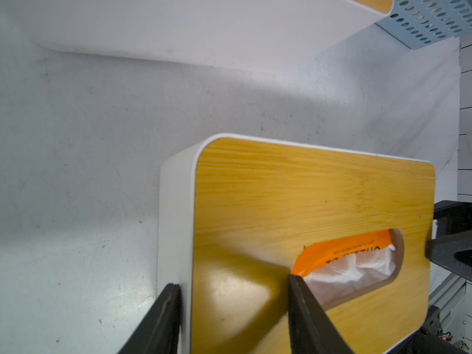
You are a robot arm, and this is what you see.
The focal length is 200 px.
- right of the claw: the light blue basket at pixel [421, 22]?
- Yep.
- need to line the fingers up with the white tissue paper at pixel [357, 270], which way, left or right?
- Right.
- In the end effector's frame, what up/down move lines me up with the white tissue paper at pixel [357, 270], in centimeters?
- Down 2.0 cm.
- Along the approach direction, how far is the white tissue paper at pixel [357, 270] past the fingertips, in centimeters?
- 2.7 cm.
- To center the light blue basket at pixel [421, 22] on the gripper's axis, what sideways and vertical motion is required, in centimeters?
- Right 26.3 cm; up 14.1 cm.
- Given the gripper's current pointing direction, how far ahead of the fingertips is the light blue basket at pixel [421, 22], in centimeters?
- 25.8 cm.
